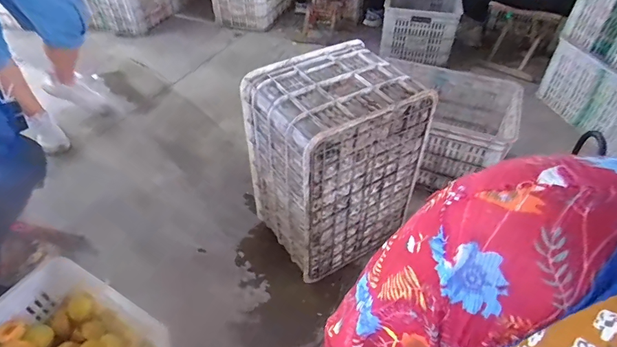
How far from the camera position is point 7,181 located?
1048 mm

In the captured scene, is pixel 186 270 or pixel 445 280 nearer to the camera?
pixel 445 280

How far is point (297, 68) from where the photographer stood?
891mm

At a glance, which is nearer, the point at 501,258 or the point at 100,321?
the point at 501,258

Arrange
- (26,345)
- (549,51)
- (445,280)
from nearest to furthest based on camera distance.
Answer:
(445,280) < (26,345) < (549,51)

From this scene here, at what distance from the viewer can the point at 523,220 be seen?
170mm

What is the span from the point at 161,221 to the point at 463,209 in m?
1.192

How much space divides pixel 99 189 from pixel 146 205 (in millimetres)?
147

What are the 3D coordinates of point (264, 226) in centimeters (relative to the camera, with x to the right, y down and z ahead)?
(-13.4, 16.1, 117.6)

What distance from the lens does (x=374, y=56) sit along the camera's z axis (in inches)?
36.31

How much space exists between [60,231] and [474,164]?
1234 mm

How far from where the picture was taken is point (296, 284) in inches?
41.05

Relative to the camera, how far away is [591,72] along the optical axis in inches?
58.19

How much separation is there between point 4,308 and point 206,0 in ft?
6.797

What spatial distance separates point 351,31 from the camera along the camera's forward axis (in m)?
2.092

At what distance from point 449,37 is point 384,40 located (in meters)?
0.337

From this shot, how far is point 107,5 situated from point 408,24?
1.716 m

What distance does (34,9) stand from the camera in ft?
4.158

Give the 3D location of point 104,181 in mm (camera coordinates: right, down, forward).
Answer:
(-658, 27, 1243)

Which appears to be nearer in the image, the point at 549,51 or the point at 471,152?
the point at 471,152

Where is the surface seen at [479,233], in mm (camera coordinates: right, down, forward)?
(80, 28, 181)

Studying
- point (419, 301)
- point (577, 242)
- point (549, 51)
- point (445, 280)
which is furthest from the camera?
point (549, 51)

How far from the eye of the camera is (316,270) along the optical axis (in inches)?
40.42
